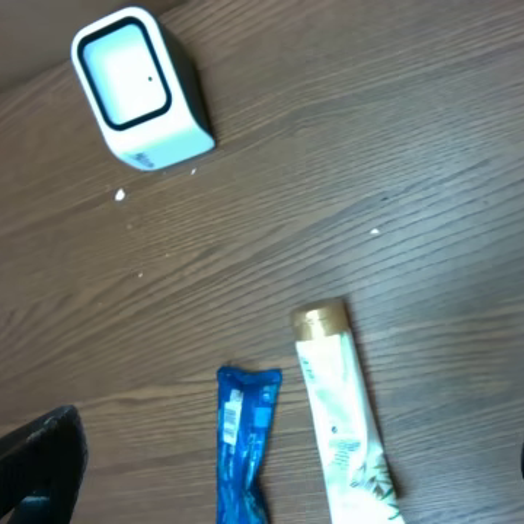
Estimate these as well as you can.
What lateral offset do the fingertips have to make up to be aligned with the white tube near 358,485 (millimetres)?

From here, 46 millimetres to the right.

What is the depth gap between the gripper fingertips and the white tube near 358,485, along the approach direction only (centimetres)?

20.5 centimetres forward.

